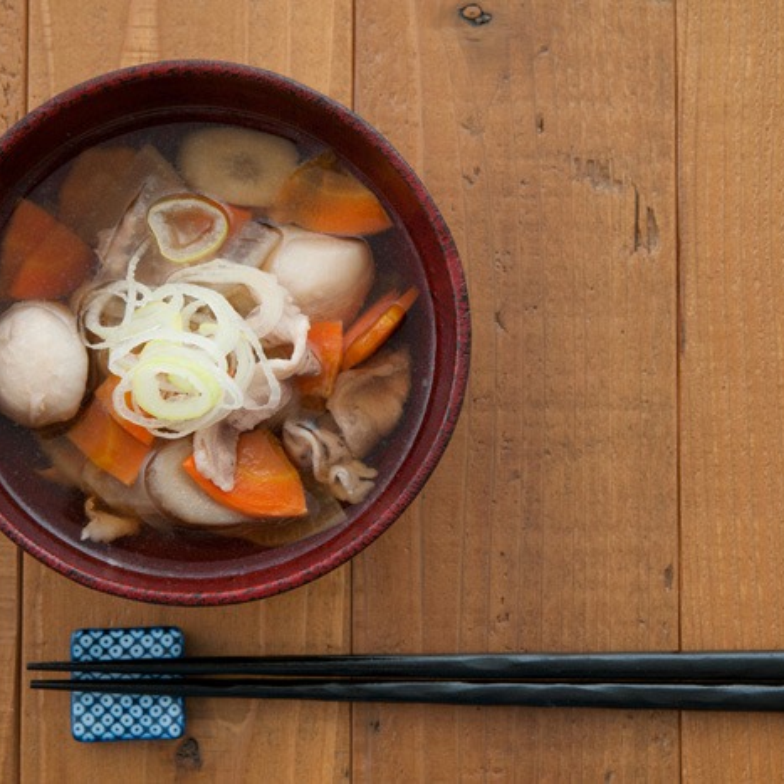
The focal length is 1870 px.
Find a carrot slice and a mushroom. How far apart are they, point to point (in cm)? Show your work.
Carrot slice: at (257, 479), depth ≈ 47.0 cm
Mushroom: at (34, 365), depth ≈ 46.2 cm
Offset across the image ≈ 6.2 cm
Depth offset = 47.0 - 46.2 = 0.8 cm
Straight-line distance = sqrt(offset across the image^2 + depth offset^2) = sqrt(6.2^2 + 0.8^2) = 6.3 cm
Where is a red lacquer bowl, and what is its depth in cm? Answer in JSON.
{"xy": [17, 454], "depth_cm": 47.2}
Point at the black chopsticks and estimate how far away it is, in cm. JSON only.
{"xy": [486, 677], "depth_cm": 50.4}
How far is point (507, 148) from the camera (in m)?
0.516
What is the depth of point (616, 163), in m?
0.520
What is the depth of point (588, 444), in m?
0.517
